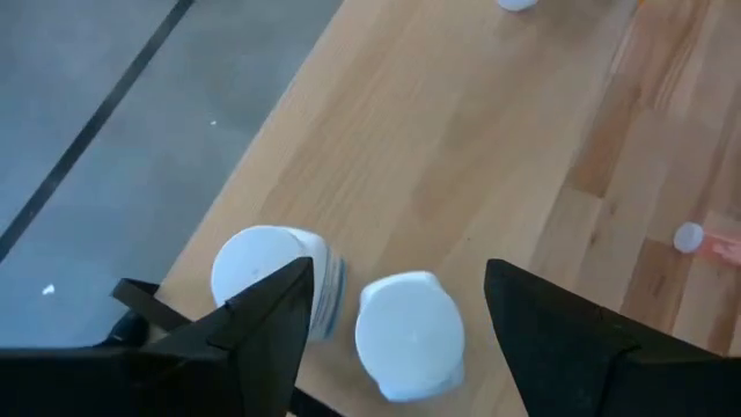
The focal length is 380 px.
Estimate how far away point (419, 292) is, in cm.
13.8
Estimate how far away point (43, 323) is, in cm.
126.4
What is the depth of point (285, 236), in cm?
14.7
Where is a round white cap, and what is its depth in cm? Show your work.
Position in the image: (690, 235)
Endpoints: (688, 222), (688, 253)
Apparent size = 253 - 222 = 31 px
True size: about 2.9 cm
Depth = focal length * true size / apparent size = 380 * 2.9 / 31 = 35.5 cm
